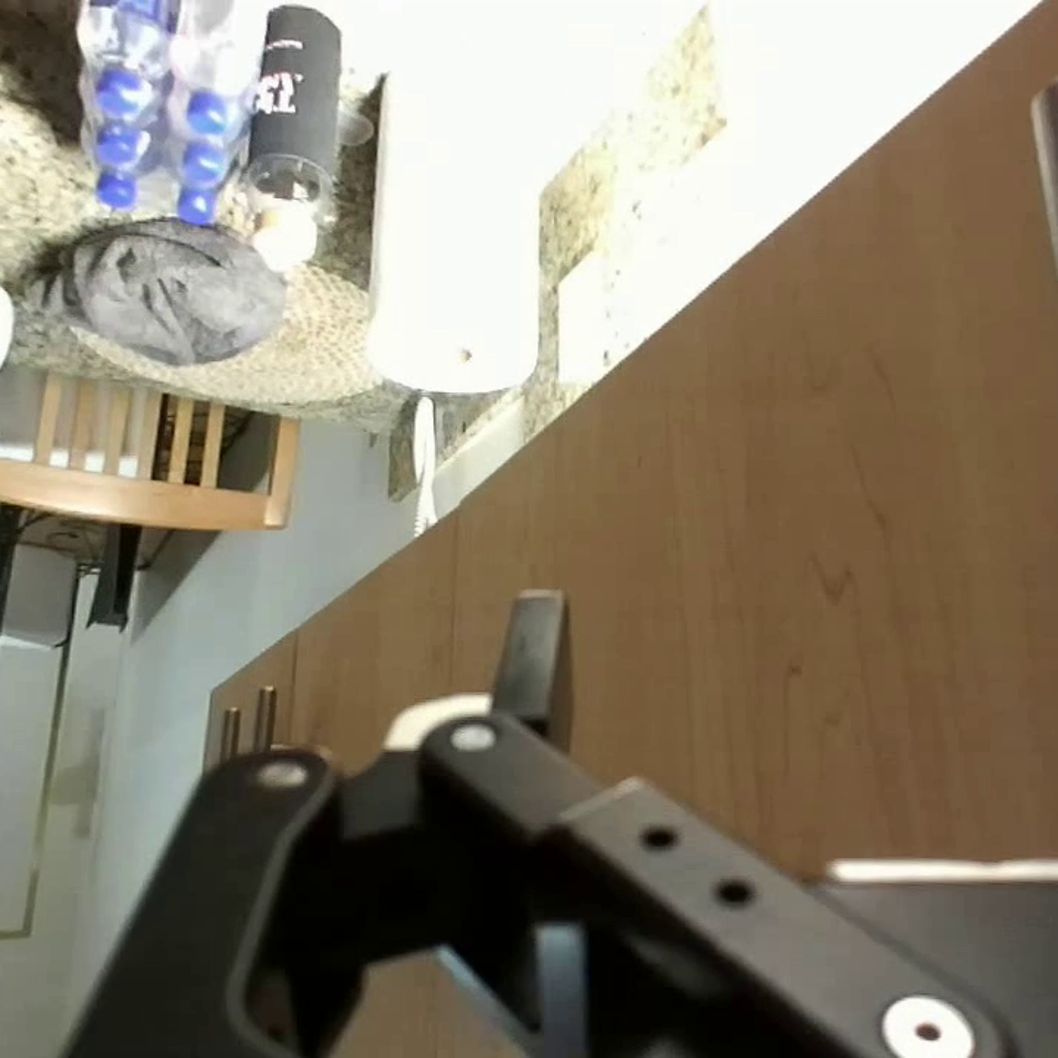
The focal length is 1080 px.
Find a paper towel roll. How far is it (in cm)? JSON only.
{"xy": [456, 188], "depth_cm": 99.6}
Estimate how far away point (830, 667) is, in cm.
26.8
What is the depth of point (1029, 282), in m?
0.23
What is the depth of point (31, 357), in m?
1.33
